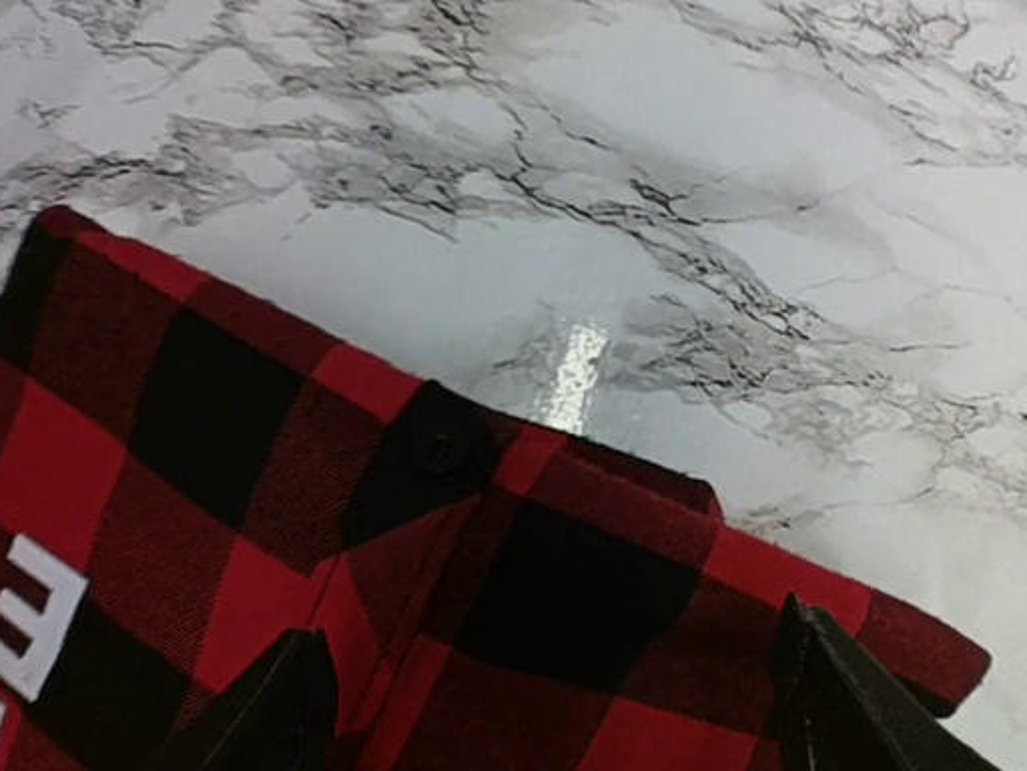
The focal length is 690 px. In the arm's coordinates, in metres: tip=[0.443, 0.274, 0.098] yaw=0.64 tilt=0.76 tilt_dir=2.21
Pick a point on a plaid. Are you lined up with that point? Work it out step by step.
Plaid: at (546, 617)
Spot straight below the gripper: (540, 627)
Error right in the picture ≈ 0.002 m
Error up in the picture ≈ 0.002 m
Picture right, in the arm's axes = (cos(yaw), sin(yaw)) = (cos(0.64), sin(0.64)) = (0.802, 0.597)
Picture up, in the arm's axes = (-sin(yaw), cos(yaw)) = (-0.597, 0.802)
Move = error right · picture right + error up · picture up = 0.002 · (0.802, 0.597) + 0.002 · (-0.597, 0.802) = (0.000, 0.003) m
Target = tip + move = (0.443, 0.274) + (0.000, 0.003) = (0.443, 0.277) m
Distance to move = √(0.000² + 0.003²) = 0.003 m
Lined up (within 0.02 m)? 0.003 < 0.02, so yes
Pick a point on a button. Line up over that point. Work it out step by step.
Button: at (440, 450)
Spot straight below the gripper: (540, 627)
Error right in the picture ≈ -0.020 m
Error up in the picture ≈ 0.037 m
Picture right, in the arm's axes = (cos(yaw), sin(yaw)) = (cos(0.64), sin(0.64)) = (0.802, 0.597)
Picture up, in the arm's axes = (-sin(yaw), cos(yaw)) = (-0.597, 0.802)
Move = error right · picture right + error up · picture up = -0.020 · (0.802, 0.597) + 0.037 · (-0.597, 0.802) = (-0.038, 0.018) m
Target = tip + move = (0.443, 0.274) + (-0.038, 0.018) = (0.405, 0.292) m
Distance to move = √((-0.038)² + 0.018²) = 0.042 m
Lined up already (within 0.02 m)? 0.042 ≥ 0.02, so no
